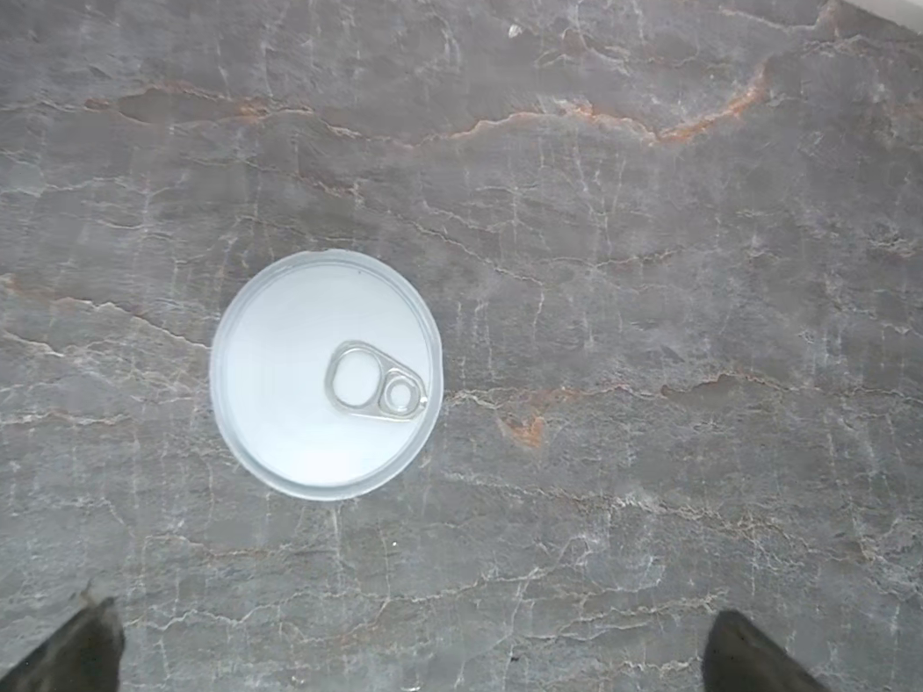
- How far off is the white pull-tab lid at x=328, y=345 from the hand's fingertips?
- 10.8 centimeters
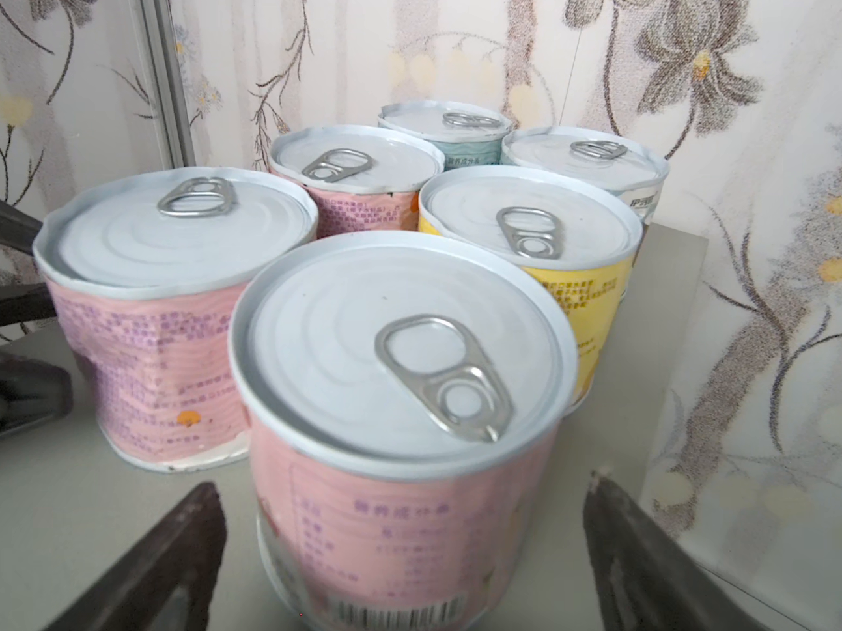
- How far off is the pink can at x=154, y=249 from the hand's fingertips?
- 8.8 centimeters
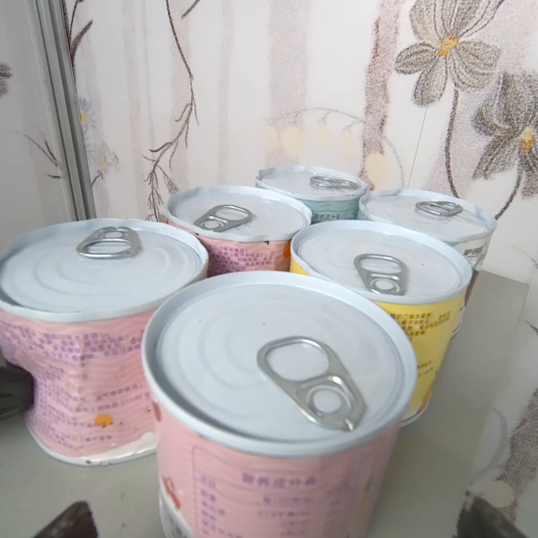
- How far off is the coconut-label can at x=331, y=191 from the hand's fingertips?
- 19.5 centimeters
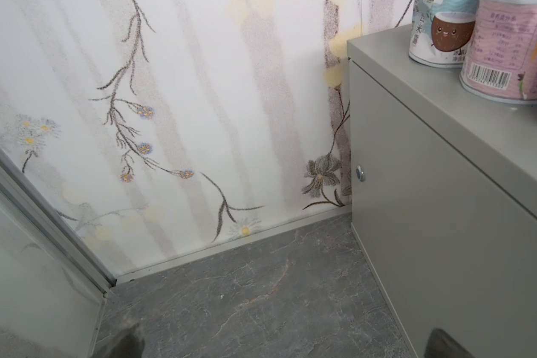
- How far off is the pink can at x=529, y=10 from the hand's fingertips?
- 22.9 centimeters
